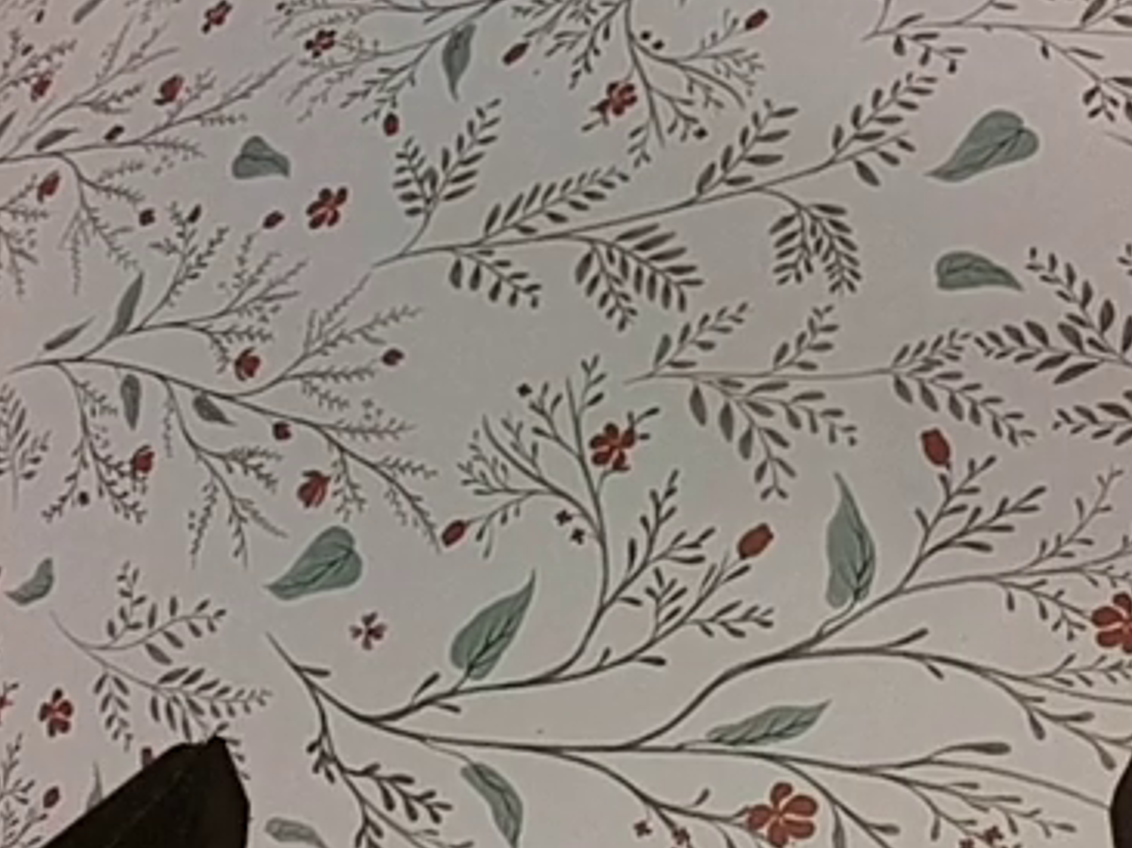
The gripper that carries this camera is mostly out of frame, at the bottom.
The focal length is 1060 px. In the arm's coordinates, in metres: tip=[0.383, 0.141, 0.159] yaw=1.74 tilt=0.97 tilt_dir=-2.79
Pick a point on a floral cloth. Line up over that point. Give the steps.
Floral cloth: at (669, 317)
Going straight down, the gripper lands at: (843, 807)
Gap right in the picture: about -0.038 m
Gap up in the picture: about 0.132 m
Picture right, in the arm's axes = (cos(yaw), sin(yaw)) = (cos(1.74), sin(1.74)) = (-0.168, 0.986)
Picture up, in the arm's axes = (-sin(yaw), cos(yaw)) = (-0.986, -0.168)
Move = gap right * picture right + gap up * picture up = -0.038 * (-0.168, 0.986) + 0.132 * (-0.986, -0.168) = (-0.124, -0.060) m
Goal = tip + move = (0.383, 0.141) + (-0.124, -0.060) = (0.259, 0.081) m
Distance to move = sqrt((-0.124)^2 + (-0.060)^2) = 0.138 m
Already lined up (within 0.02 m)? 0.138 >= 0.02, so no
